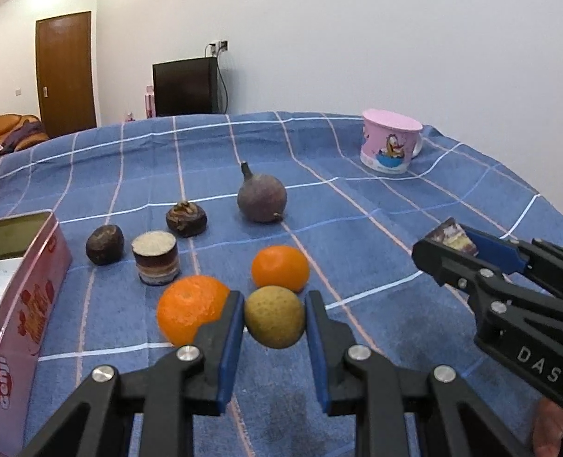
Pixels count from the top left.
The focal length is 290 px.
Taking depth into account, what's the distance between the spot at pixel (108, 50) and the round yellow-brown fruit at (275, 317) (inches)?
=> 161.0 in.
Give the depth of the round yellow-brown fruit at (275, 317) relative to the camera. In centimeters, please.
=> 10.6 cm.
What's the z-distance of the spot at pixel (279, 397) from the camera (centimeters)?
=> 13.0 cm.
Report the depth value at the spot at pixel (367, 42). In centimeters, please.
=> 94.3 cm.
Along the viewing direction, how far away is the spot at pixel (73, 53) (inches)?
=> 104.6 in.
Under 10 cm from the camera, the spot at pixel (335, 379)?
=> Yes.
